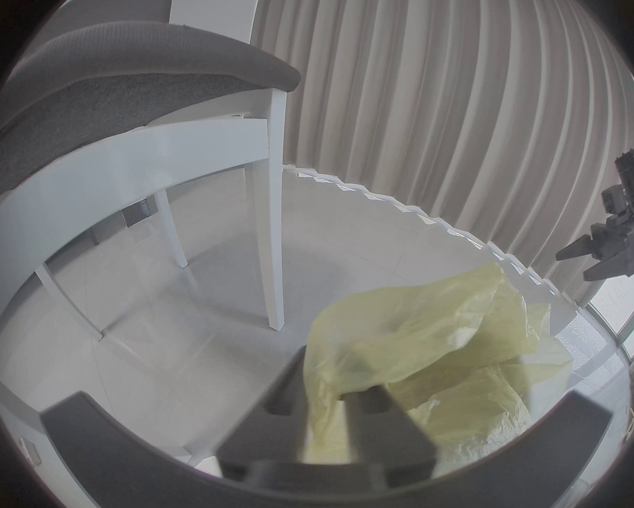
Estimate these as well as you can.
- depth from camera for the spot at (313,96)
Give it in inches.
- About 42.3 in
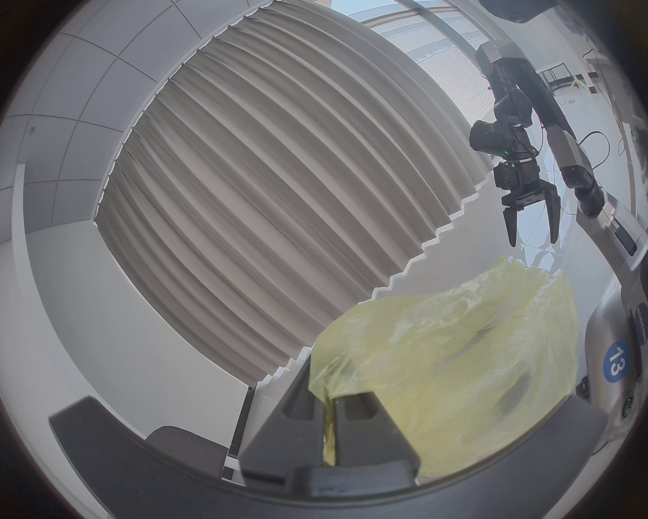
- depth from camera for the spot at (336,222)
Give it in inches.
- About 50.7 in
